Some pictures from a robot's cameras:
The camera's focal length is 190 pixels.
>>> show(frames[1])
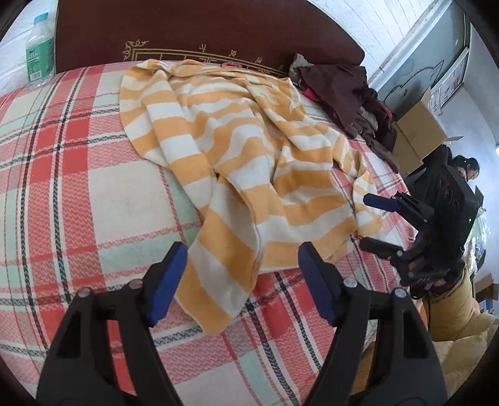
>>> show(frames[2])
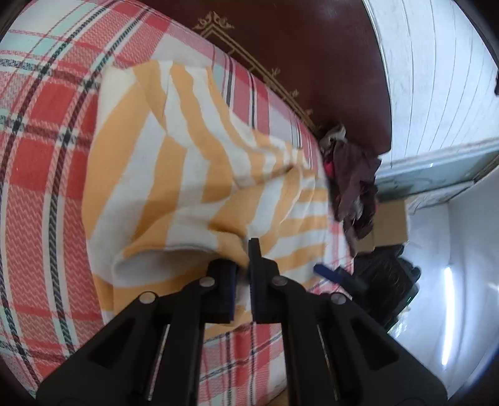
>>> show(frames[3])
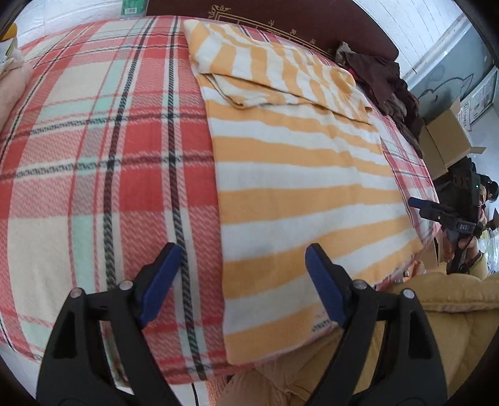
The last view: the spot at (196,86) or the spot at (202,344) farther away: The spot at (196,86).
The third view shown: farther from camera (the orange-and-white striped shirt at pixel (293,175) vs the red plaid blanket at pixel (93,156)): The orange-and-white striped shirt.
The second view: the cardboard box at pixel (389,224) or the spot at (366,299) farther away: The cardboard box at pixel (389,224).
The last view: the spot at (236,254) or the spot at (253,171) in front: The spot at (236,254).
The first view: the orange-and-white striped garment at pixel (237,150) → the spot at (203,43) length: 281 mm.
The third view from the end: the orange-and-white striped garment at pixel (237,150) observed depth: 198 mm.
